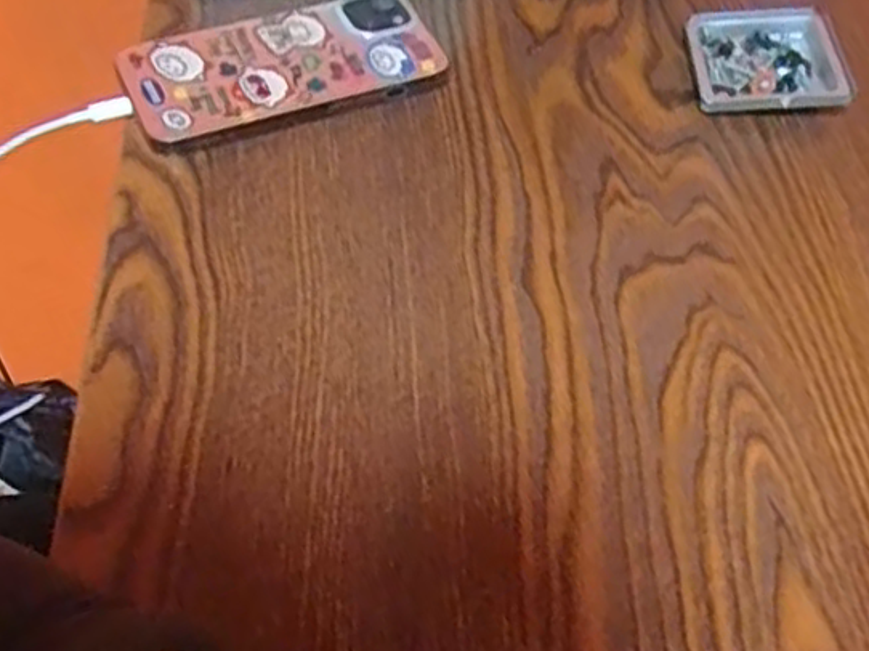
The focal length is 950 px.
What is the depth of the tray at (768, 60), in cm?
45.4
